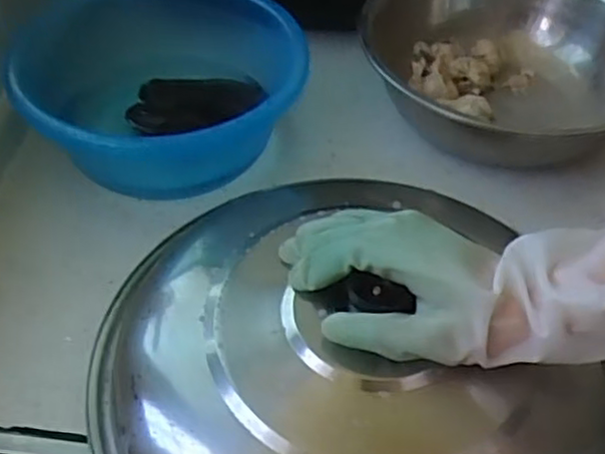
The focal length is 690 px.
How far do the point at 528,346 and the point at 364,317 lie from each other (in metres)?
0.094

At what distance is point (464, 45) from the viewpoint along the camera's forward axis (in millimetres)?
723

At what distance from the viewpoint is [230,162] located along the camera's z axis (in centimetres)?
55.7

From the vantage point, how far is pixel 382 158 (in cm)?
62.0

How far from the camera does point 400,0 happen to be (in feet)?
2.290

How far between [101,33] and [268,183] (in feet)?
0.735

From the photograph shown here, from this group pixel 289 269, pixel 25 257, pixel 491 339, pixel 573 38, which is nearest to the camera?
pixel 491 339

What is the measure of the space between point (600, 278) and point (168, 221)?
1.091 feet

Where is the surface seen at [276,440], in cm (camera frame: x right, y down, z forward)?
(-1.4, 11.7, 37.7)

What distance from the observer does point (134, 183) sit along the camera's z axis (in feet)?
1.769

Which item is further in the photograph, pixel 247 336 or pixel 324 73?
pixel 324 73

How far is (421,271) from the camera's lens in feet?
1.288

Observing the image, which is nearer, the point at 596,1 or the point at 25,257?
the point at 25,257

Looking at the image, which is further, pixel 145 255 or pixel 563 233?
pixel 145 255

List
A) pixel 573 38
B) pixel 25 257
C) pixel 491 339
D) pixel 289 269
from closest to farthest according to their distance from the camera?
1. pixel 491 339
2. pixel 289 269
3. pixel 25 257
4. pixel 573 38

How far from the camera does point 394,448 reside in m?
0.376

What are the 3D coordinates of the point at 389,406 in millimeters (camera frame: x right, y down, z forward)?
(49, 102, 389)

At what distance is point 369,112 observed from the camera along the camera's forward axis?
65.8 centimetres

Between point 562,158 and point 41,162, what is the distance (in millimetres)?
443

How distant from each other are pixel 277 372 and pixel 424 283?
101 mm

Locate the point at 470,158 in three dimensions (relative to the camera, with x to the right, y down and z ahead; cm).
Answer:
(14.8, -6.0, 60.7)

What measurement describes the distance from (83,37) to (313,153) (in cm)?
24.5

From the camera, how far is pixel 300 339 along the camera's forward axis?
415mm
